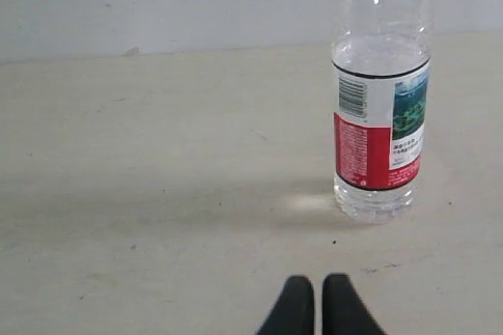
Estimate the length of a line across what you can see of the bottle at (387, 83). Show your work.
True size ~ 5.7 cm
Opposite edges: (338, 83), (427, 83)
Apparent size = 427 - 338 = 89 px
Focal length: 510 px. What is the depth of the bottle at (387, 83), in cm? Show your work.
Distance from the camera = focal length * true size / apparent size = 510 * 5.7 / 89 = 32.7 cm
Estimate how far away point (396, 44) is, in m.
0.307
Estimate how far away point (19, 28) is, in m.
0.637
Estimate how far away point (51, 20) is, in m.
0.632
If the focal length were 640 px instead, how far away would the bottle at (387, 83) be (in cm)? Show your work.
Distance from the camera = focal length * true size / apparent size = 640 * 5.7 / 89 = 41.0 cm
